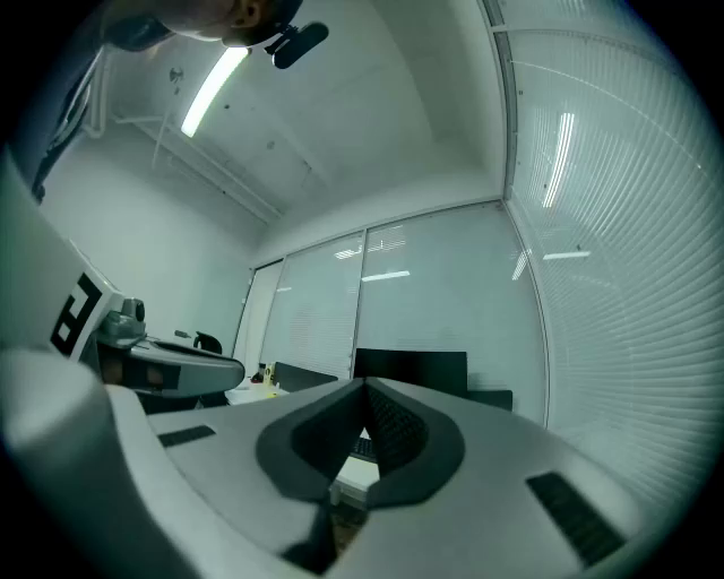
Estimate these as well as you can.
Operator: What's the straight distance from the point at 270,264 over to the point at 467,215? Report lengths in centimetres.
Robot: 252.4 centimetres
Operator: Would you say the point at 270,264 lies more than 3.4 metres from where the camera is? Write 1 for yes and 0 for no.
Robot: 0
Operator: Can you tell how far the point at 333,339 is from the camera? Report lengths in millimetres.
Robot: 1343 millimetres
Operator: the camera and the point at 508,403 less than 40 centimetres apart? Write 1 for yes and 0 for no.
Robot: 0
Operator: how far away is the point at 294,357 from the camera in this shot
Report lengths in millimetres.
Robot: 1486 millimetres
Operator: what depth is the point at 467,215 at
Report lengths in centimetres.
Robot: 111.0 centimetres
